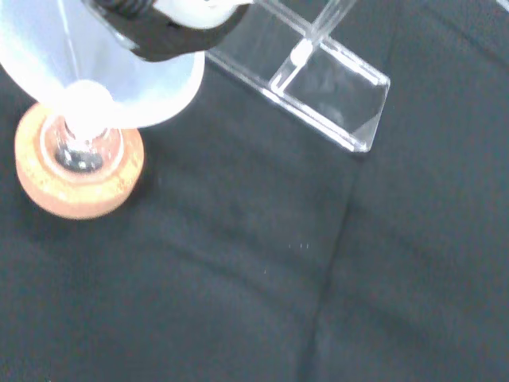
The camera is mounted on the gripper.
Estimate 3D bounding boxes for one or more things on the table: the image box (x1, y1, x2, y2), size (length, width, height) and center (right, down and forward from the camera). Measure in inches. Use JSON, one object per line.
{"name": "round cork ring", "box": [14, 103, 144, 220], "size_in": [3.0, 2.4, 1.2], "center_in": [-4.7, -0.6, 12.9]}

